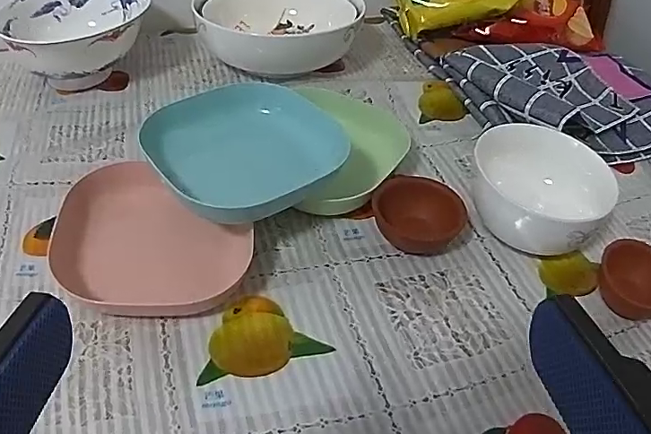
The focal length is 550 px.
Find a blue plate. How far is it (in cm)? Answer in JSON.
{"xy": [238, 151], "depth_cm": 43.8}
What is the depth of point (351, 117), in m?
0.524
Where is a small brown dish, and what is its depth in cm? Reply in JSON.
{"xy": [637, 276], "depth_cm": 36.5}
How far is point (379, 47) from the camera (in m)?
0.683
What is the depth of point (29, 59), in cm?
51.0
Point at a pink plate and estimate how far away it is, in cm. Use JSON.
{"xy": [129, 252], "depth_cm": 38.4}
